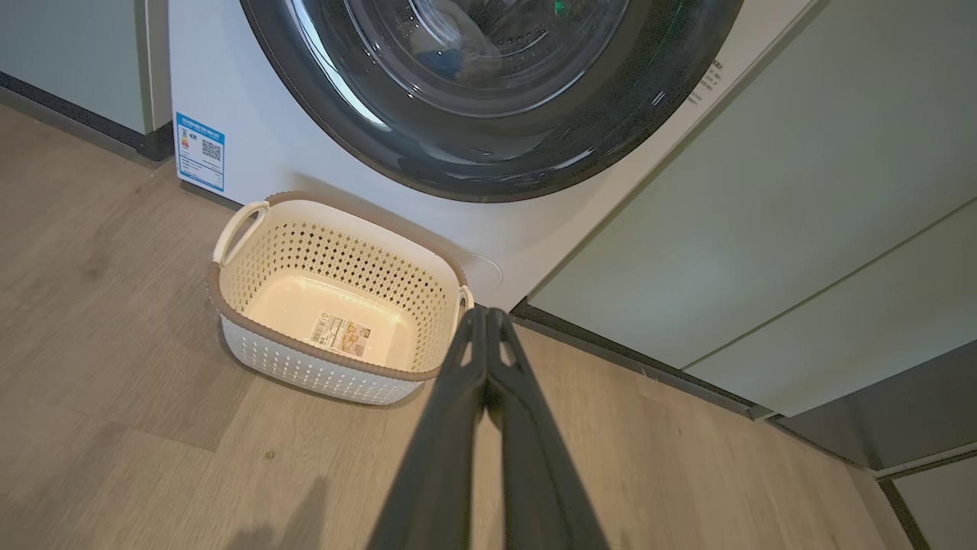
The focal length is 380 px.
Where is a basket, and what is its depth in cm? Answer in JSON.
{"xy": [337, 296], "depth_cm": 59.3}
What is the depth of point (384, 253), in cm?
57.3
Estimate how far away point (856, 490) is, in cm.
103.6
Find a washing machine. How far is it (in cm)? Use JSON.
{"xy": [476, 117], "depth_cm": 44.6}
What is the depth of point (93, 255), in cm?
45.8
